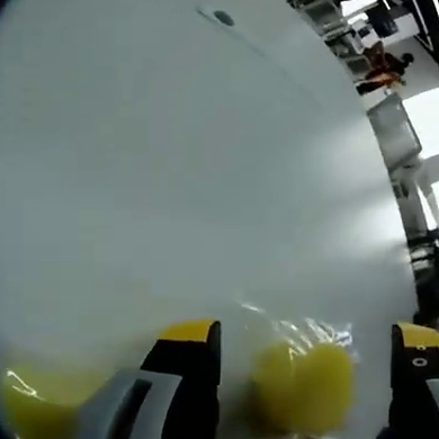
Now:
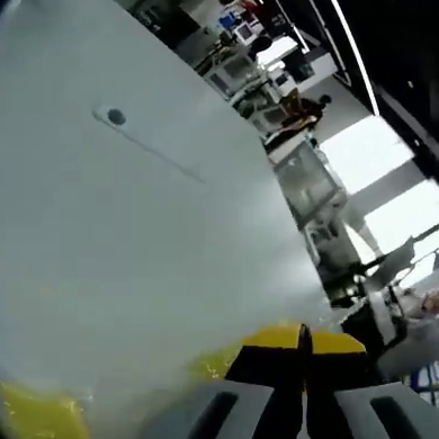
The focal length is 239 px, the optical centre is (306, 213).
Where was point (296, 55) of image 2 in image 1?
[379, 10]
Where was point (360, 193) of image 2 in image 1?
[432, 159]
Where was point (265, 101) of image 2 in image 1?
[346, 51]
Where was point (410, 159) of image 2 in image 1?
out of view
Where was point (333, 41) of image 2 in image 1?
[416, 2]
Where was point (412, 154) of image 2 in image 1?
out of view
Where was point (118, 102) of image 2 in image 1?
[225, 7]
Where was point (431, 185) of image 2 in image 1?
out of view
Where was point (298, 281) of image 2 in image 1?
[389, 232]
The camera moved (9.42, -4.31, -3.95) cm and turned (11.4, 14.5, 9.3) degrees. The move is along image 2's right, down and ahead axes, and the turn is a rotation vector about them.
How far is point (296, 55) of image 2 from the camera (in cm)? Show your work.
Match in image 1: (379, 10)
Lens distortion: too large to triangulate
Estimated depth ≈ 290.3 cm
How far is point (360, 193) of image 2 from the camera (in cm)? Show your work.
Match in image 1: (432, 159)
Lens distortion: too large to triangulate
Estimated depth ≈ 509.2 cm
